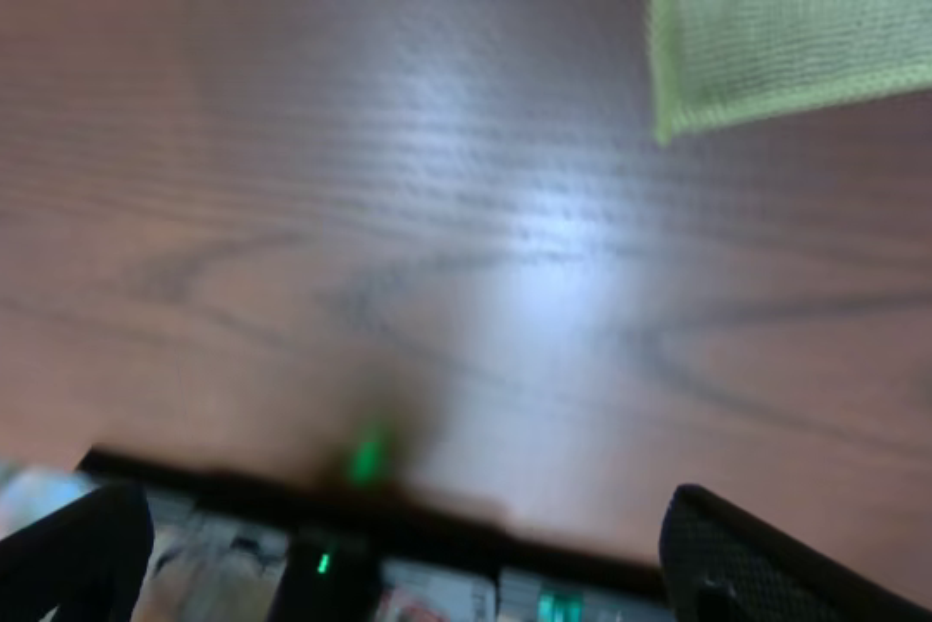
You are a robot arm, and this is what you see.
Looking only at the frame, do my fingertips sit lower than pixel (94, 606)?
No.
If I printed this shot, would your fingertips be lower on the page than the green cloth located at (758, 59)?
Yes.
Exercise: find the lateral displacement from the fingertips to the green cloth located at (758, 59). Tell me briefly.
From here, 0.088 meters right.
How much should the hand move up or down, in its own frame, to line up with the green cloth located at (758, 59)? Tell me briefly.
You'd move 0.068 meters up.
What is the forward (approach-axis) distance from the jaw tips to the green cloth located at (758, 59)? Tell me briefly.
Still 0.077 meters.
